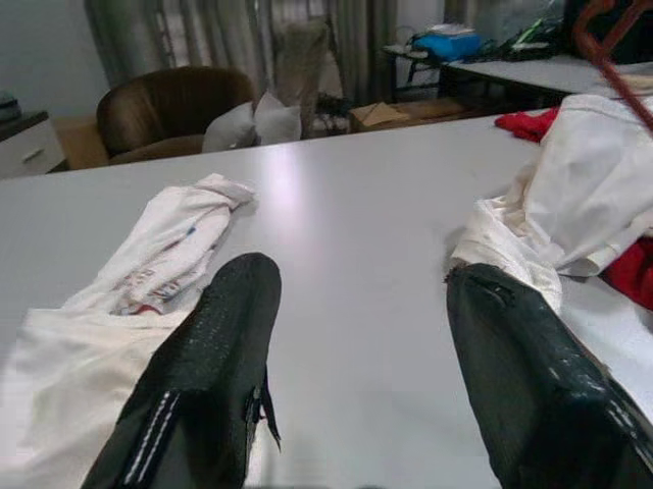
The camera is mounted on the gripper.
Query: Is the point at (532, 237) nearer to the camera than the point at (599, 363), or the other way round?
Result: The point at (599, 363) sits closer.
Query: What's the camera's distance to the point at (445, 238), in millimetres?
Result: That's 421 millimeters.
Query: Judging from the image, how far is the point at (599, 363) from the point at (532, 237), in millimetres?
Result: Roughly 305 millimeters.
